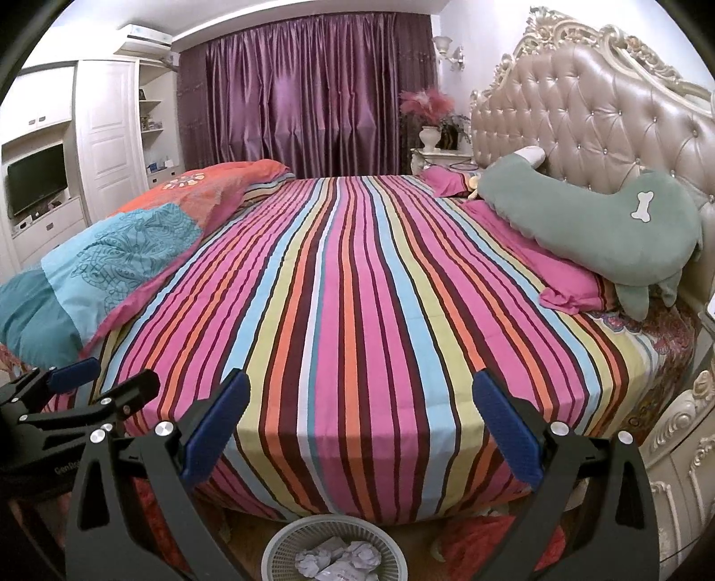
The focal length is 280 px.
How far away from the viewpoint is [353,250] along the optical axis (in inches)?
25.61

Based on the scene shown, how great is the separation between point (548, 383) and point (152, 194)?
133.4 centimetres

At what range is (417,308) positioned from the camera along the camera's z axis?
0.453 m

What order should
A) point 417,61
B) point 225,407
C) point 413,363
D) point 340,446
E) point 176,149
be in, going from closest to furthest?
point 225,407, point 340,446, point 413,363, point 417,61, point 176,149

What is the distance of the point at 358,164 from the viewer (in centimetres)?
276.6

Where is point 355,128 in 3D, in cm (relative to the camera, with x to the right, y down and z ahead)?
(-8.6, -176.5, 255.2)

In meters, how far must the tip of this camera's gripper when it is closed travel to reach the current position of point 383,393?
0.206

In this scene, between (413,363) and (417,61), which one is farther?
(417,61)

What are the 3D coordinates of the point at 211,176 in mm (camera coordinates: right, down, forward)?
(-658, -507, 980)

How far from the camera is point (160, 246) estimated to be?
0.582m

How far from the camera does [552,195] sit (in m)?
0.551

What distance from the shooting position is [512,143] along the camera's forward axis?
3.525 feet

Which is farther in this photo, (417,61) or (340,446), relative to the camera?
(417,61)

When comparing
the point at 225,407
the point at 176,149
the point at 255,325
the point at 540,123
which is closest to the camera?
the point at 225,407

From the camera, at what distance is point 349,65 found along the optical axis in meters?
2.156

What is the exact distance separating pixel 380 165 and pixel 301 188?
173.7 cm

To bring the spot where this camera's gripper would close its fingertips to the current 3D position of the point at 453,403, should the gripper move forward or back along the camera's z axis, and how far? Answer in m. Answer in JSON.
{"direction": "forward", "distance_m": 0.171}

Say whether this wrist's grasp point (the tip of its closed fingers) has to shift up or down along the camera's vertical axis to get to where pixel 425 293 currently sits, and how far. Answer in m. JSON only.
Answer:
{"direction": "up", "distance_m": 0.035}

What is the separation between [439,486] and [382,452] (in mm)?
137

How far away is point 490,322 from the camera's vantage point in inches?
16.29

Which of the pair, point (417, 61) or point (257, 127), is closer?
point (417, 61)

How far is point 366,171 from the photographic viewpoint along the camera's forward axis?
2816mm

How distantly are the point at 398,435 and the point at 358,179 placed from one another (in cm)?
148.6

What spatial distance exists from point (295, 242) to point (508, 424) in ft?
2.253

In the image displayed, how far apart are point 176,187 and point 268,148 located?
2.099 m

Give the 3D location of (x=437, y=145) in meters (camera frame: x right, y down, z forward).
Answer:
(0.684, -1.356, 2.183)

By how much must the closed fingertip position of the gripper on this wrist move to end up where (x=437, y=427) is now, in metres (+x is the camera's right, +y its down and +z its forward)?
(0.084, 0.118, 0.150)
